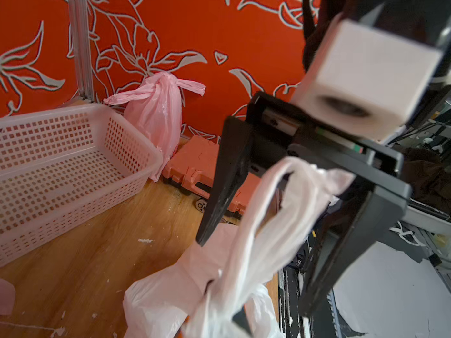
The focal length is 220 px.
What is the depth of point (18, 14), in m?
0.506
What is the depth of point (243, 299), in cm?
8.0
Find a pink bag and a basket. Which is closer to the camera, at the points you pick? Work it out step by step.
Pink bag: pixel (152, 112), depth: about 52.7 cm
Basket: pixel (10, 179), depth: about 45.0 cm
Depths: 45.0 < 52.7
Closer: basket
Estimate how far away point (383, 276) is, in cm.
56.0
